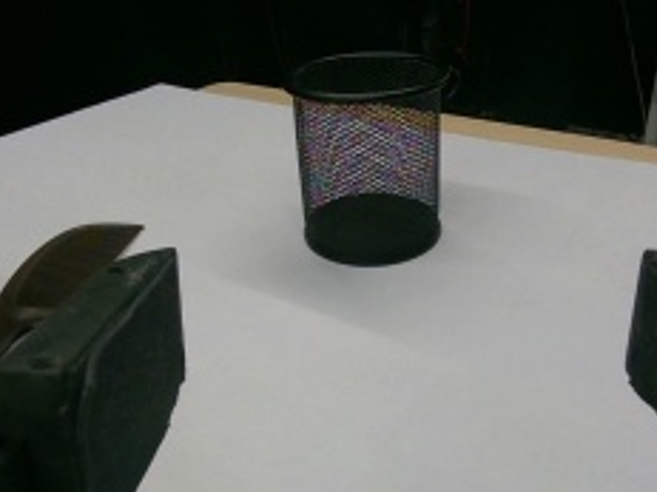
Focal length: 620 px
[request] How wide does the hand have to open to take the cup at <368, 95>, in centimetres?
[reply] 7.5cm
